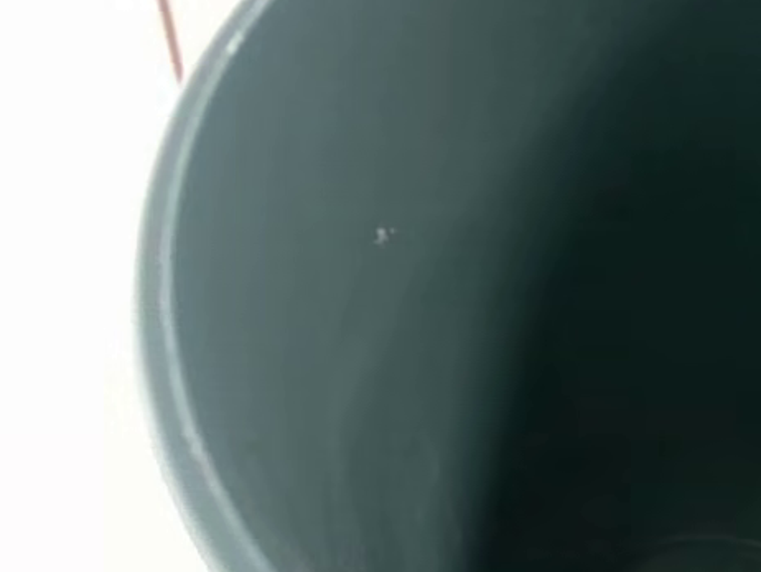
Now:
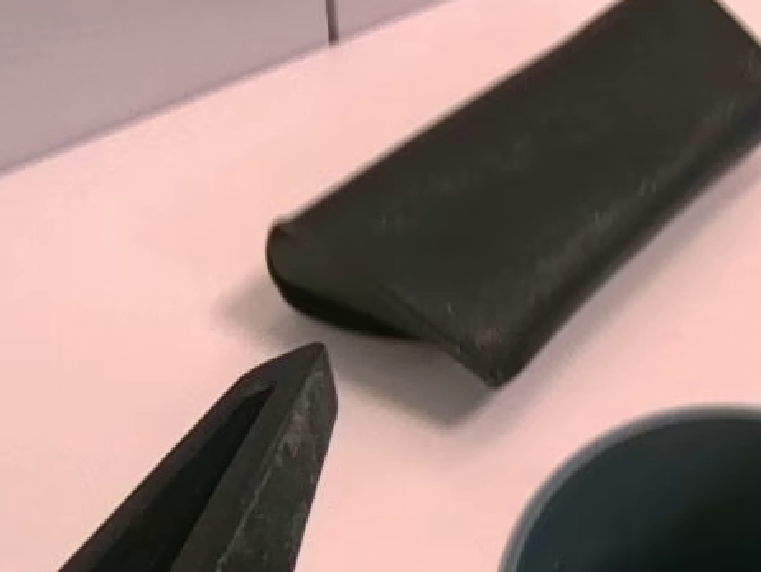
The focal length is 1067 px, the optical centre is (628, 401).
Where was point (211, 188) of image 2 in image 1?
[81, 278]
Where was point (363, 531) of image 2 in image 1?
out of view
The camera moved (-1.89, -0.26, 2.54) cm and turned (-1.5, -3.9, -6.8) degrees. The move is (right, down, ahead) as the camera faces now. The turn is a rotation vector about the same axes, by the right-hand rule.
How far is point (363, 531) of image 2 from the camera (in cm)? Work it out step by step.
Match in image 1: out of view, so can't triangulate
Depth ≈ 26.5 cm
